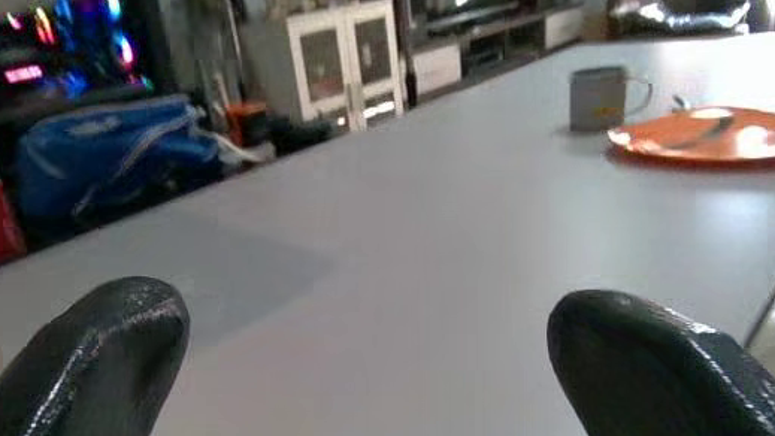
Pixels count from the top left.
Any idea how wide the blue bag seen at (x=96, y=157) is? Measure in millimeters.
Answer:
About 150 millimeters, judging by the image.
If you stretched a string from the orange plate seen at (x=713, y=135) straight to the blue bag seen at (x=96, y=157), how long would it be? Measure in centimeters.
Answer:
My estimate is 81.6 centimeters.
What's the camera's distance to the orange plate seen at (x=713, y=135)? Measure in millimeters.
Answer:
The camera is 749 millimeters from the orange plate seen at (x=713, y=135).
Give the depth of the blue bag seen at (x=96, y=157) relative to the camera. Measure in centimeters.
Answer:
Its depth is about 86.6 centimeters.
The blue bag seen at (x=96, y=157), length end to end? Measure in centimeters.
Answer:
My estimate is 27.6 centimeters.
